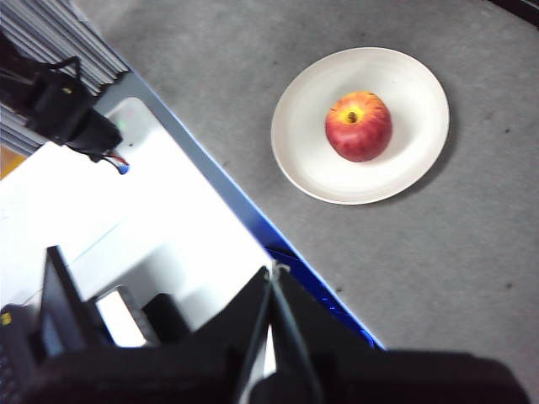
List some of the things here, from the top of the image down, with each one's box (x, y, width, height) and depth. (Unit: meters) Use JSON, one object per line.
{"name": "white plate", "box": [271, 48, 178, 157], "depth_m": 0.440}
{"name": "red apple", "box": [325, 91, 67, 71], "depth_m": 0.389}

